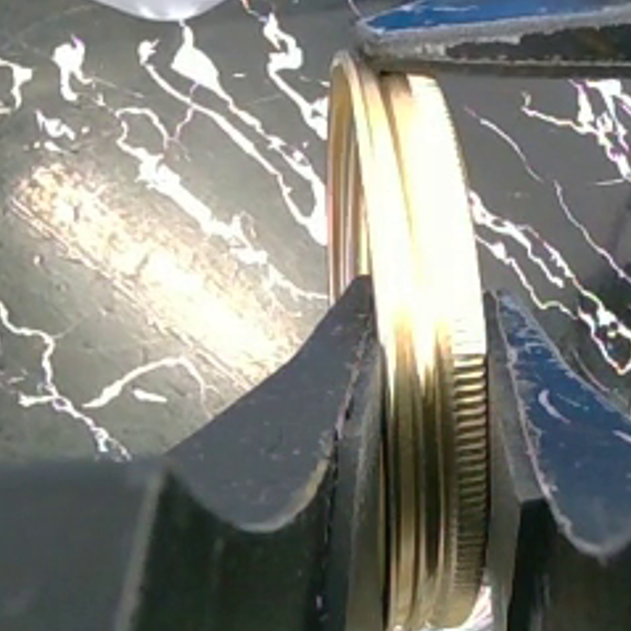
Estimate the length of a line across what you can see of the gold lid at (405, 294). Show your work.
Actual size ≈ 7.0 cm
Endpoints: (379, 76), (447, 626)
Size in pixels = sqrt((447 - 379)^2 + (626 - 76)^2) = 554 px
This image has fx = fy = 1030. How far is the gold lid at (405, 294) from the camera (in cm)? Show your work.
Depth = focal length * actual size / size in pixels = 1030 * 7.0 / 554 = 13.0 cm
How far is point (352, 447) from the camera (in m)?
0.086
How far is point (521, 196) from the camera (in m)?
0.480
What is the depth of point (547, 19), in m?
0.132
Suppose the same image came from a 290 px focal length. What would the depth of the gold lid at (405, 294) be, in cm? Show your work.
Depth = focal length * actual size / size in pixels = 290 * 7.0 / 554 = 3.7 cm
